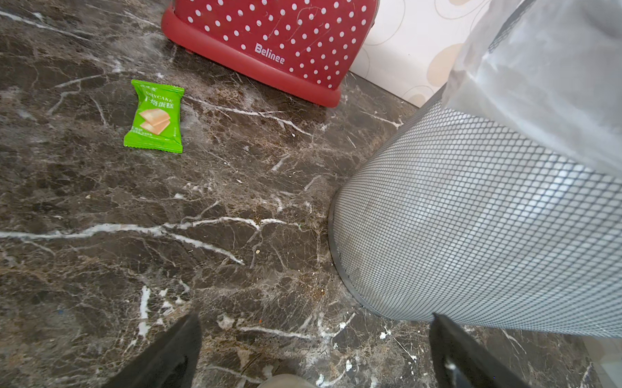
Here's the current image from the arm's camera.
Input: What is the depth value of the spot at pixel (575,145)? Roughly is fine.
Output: About 0.10 metres
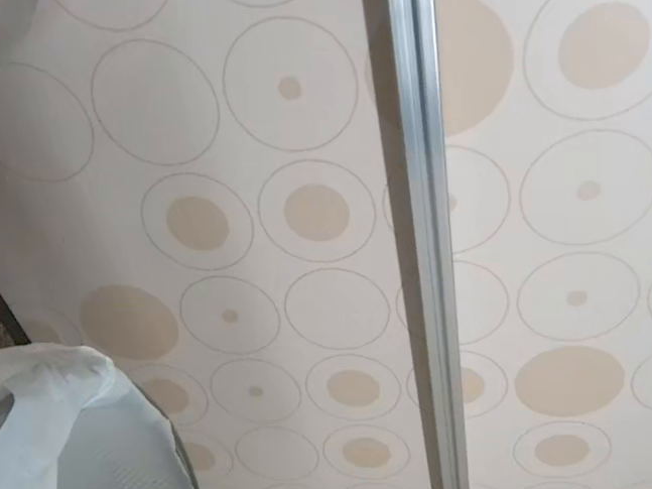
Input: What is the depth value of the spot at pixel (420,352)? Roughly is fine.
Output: About 0.69 metres
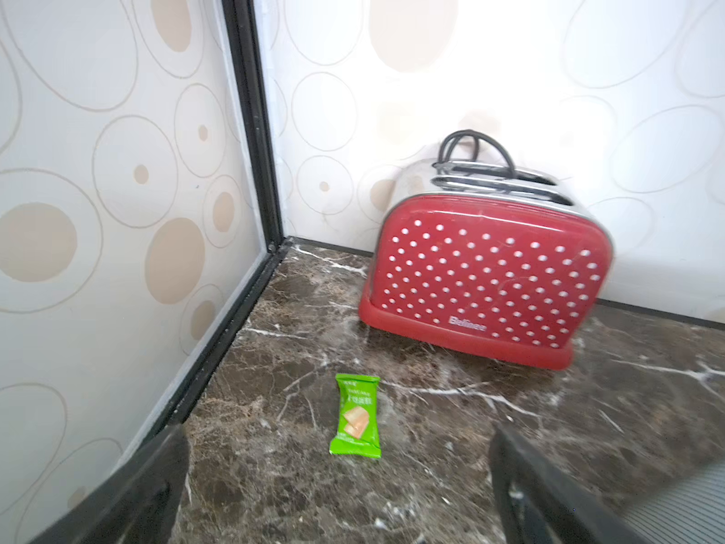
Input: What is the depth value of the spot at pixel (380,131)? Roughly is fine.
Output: About 0.46 metres
